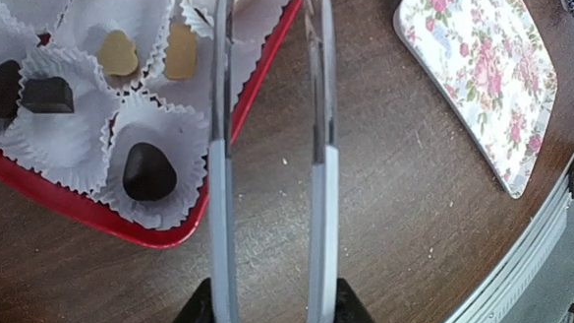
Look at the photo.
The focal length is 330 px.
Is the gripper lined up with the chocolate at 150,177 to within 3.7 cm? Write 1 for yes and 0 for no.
0
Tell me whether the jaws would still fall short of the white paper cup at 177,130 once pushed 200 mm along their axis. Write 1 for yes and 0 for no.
0
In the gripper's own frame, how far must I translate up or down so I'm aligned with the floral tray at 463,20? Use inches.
Up by 2.5 in.
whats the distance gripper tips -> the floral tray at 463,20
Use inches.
12.6 in.
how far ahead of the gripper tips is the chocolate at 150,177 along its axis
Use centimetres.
Approximately 8.5 cm.
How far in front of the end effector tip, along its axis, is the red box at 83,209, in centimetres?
Approx. 5.0 cm.
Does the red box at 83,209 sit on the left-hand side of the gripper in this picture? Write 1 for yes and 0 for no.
1
